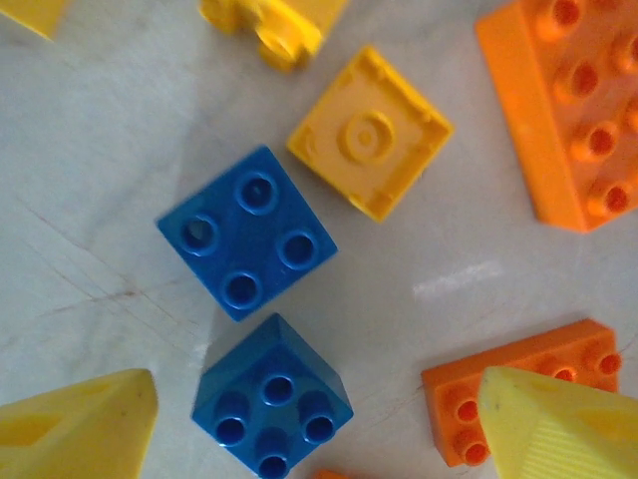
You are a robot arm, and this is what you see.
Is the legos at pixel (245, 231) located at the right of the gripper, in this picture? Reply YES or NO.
NO

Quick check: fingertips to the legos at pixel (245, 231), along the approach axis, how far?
About 1.4 centimeters.

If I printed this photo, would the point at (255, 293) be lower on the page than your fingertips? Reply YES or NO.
NO.

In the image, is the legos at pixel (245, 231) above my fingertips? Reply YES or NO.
YES.

